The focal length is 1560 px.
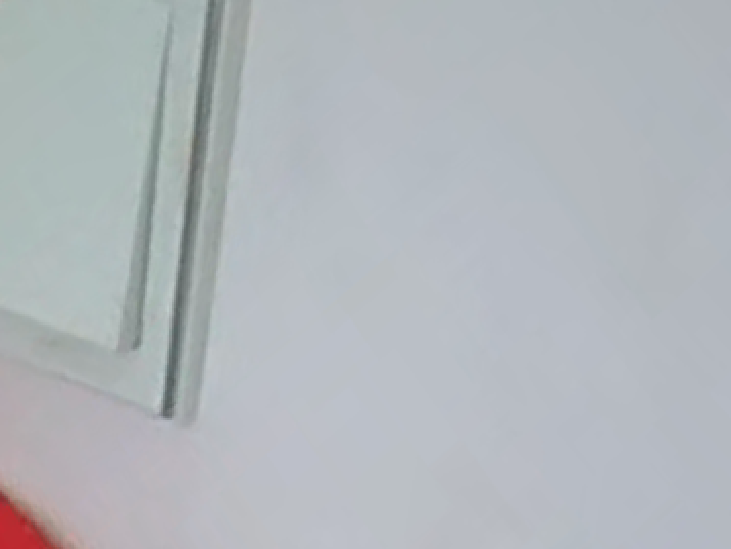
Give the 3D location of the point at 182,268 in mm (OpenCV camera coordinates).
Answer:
(-29, -1, 246)

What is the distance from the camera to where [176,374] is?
25.6cm

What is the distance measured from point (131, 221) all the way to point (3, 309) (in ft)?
0.10

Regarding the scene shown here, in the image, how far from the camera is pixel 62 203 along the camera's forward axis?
0.24 metres

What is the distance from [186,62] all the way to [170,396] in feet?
0.19

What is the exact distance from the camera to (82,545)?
0.29 meters

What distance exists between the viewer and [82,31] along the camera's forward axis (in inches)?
9.23

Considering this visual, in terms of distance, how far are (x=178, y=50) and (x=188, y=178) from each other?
0.02m

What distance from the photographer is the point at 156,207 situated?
241 mm

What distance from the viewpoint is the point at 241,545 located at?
27.4cm

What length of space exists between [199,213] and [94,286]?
2.1 centimetres

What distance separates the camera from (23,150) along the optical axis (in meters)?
0.24

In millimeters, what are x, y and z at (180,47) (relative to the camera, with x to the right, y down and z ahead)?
(-27, -33, 229)

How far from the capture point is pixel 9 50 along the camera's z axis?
9.48 inches

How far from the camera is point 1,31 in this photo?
240 millimetres

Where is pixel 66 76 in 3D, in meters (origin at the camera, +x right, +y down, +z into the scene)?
(-0.046, -0.030, 0.238)
